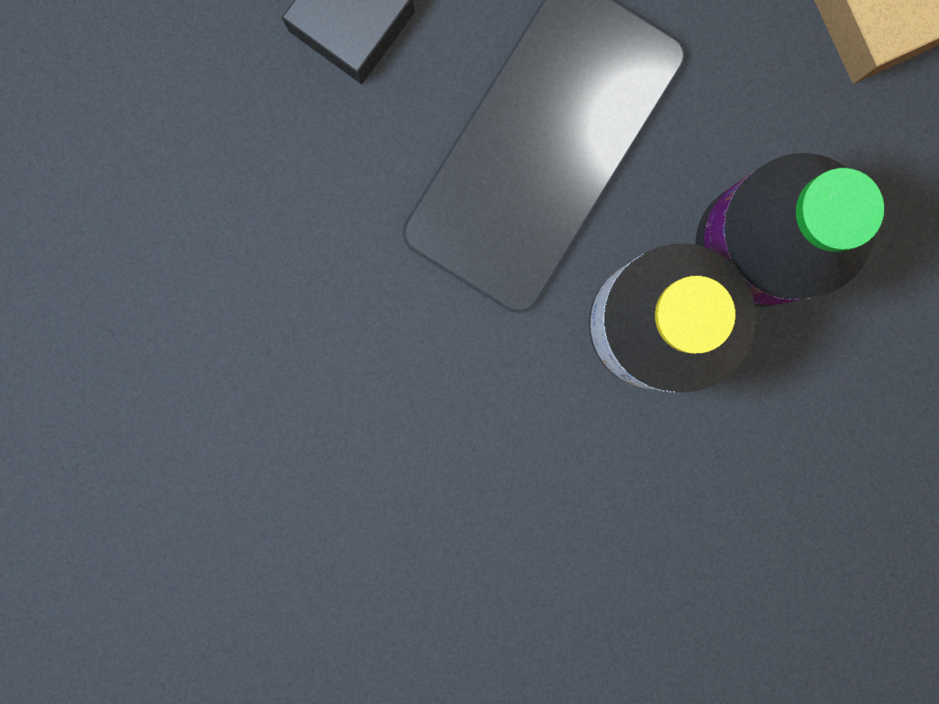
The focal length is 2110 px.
What's the depth to the phone located at column 544, row 148 (m)?

1.002 meters

What's the depth to the bottle located at column 795, row 226 (m)?

0.804 meters

What's the depth to the spot at column 532, row 173 (m)?

1.002 meters

What's the depth to the spot at column 883, row 253 (m)?

1.010 meters

What's the depth to the spot at column 475, row 225 (m)?

1.001 meters

What's the depth to the spot at column 265, row 55 (m)?

1.010 meters

How far does the spot at column 80, row 412 lie from the point of view of this shot (m)?

1.009 meters

